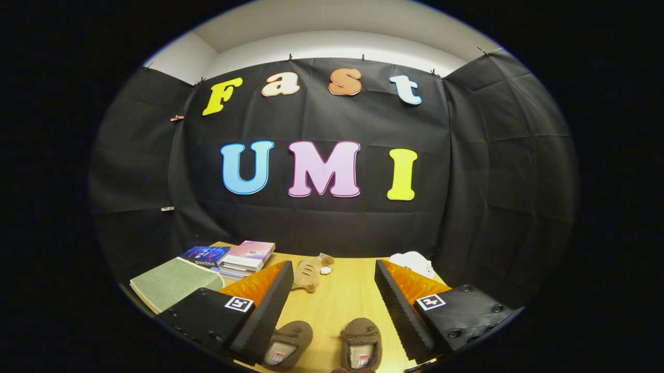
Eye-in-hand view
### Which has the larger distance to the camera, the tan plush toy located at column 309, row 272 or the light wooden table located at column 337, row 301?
My answer is the tan plush toy.

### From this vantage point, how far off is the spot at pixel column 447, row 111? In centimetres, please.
Roughly 85.3cm.

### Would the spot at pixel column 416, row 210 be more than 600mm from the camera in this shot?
Yes.

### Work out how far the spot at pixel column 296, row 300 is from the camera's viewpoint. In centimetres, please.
42.4cm, roughly.

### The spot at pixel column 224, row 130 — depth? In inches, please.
Roughly 30.6in from the viewpoint.

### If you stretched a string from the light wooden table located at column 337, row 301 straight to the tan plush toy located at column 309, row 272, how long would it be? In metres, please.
Estimated: 0.151m.

